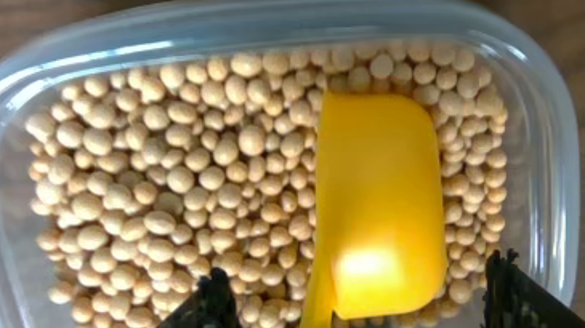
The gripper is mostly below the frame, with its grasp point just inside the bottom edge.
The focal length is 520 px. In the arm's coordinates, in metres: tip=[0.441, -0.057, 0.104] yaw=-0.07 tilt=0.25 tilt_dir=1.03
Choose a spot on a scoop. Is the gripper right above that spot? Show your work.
Scoop: at (380, 255)
Spot straight below the gripper: (331, 253)
Offset right in the image ~ 0.011 m
Offset up in the image ~ 0.000 m
Image right, in the arm's axes = (cos(yaw), sin(yaw)) = (cos(-0.07), sin(-0.07)) = (0.998, -0.070)
Image up, in the arm's axes = (-sin(yaw), cos(yaw)) = (0.070, 0.998)
Move = offset right * image right + offset up * image up = 0.011 * (0.998, -0.070) + 0.000 * (0.070, 0.998) = (0.011, -0.001) m
Goal = tip + move = (0.441, -0.057) + (0.011, -0.001) = (0.452, -0.058) m
Distance to move = sqrt(0.011**2 + (-0.001)**2) = 0.011 m
Lined up (within 0.02 m)? 0.011 < 0.02, so yes
